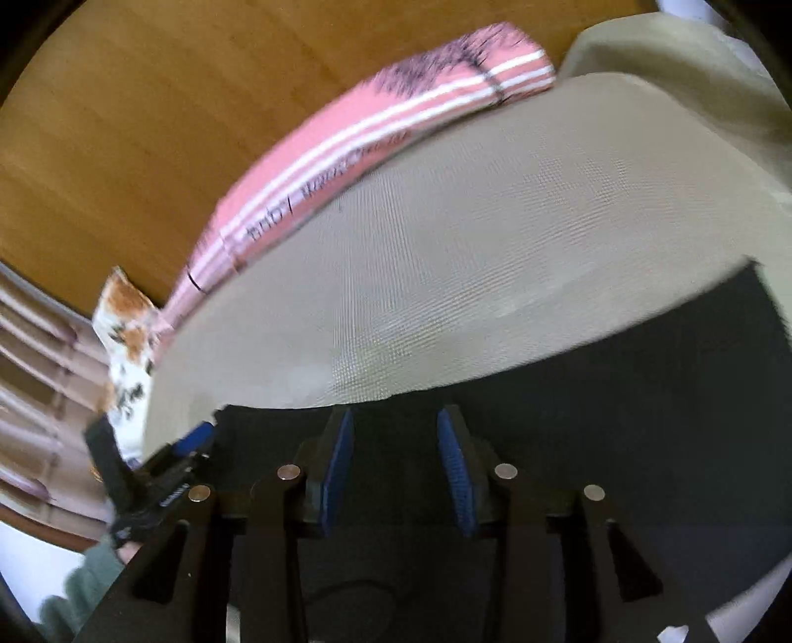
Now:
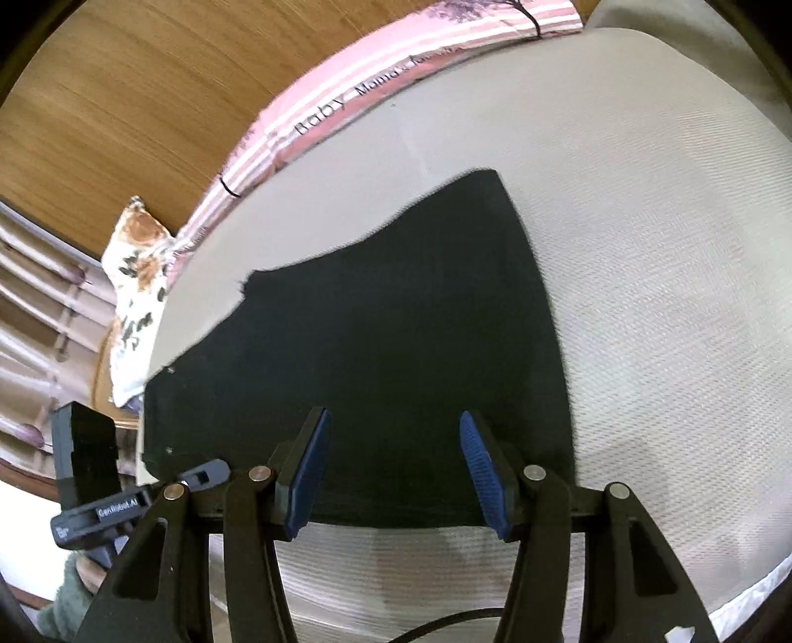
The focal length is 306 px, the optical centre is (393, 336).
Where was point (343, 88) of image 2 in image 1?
[289, 190]
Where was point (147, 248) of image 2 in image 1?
[132, 319]
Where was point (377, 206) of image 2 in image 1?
[315, 367]
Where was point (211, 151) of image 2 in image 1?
[181, 230]
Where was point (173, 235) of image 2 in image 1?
[156, 308]
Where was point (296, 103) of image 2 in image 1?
[247, 204]
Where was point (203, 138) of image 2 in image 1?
[171, 218]
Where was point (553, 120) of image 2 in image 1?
[495, 266]
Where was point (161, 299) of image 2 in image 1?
[150, 373]
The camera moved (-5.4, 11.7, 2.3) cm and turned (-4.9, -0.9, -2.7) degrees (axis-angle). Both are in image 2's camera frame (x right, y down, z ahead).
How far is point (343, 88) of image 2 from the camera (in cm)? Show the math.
In image 1: (289, 190)
Lens distortion: too large to triangulate
Estimated depth ~ 32.2 cm
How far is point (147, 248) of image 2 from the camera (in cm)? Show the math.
In image 1: (132, 319)
Lens distortion: too large to triangulate
Estimated depth ~ 67.0 cm
